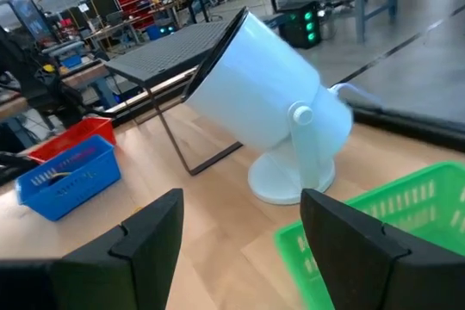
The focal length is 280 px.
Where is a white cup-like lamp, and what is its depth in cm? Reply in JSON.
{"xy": [256, 89], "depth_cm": 23.3}
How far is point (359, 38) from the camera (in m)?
2.85
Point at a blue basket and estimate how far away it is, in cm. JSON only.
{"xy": [34, 185], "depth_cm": 48.2}
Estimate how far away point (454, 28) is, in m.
2.40
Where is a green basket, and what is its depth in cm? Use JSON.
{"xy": [437, 202], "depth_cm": 22.4}
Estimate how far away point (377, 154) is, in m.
0.33
